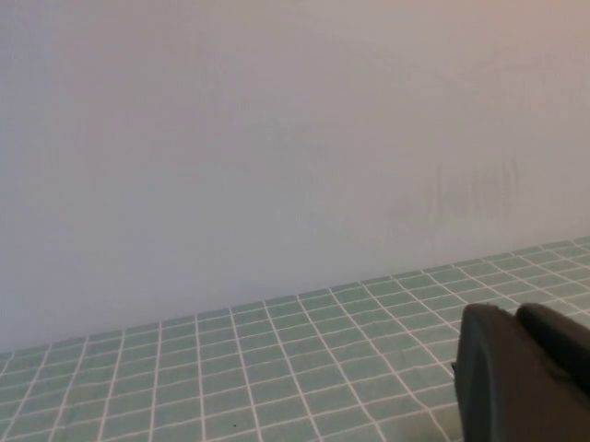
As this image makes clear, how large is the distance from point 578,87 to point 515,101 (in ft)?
0.315

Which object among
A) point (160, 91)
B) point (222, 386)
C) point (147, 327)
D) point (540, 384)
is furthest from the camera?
point (147, 327)

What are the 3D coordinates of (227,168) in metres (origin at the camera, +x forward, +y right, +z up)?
(0.730, -0.085, 0.079)

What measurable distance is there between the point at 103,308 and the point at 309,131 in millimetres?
367

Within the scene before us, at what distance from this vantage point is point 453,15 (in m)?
0.722

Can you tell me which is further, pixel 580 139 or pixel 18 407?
pixel 580 139

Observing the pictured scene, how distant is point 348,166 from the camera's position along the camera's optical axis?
2.490 ft

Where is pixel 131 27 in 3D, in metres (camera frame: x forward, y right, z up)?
(0.653, -0.187, 0.235)

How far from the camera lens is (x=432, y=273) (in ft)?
2.610

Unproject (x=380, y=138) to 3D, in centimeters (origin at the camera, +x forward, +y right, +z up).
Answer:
(75.6, 12.0, 12.3)

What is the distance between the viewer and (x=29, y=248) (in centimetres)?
71.6

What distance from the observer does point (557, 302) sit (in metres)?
0.648

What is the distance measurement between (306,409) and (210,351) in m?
0.185

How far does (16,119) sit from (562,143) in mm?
731

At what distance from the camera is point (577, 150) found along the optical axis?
818 millimetres

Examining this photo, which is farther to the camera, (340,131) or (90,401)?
(340,131)

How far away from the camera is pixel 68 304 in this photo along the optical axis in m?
0.749

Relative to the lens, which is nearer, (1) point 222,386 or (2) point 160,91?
(1) point 222,386

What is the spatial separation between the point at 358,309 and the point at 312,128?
24.5 centimetres

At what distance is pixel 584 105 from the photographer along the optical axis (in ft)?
2.618

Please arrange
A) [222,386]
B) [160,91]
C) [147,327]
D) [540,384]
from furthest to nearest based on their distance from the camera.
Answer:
[147,327], [160,91], [222,386], [540,384]

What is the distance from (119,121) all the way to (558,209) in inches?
25.07

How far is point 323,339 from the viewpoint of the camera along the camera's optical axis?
0.645m
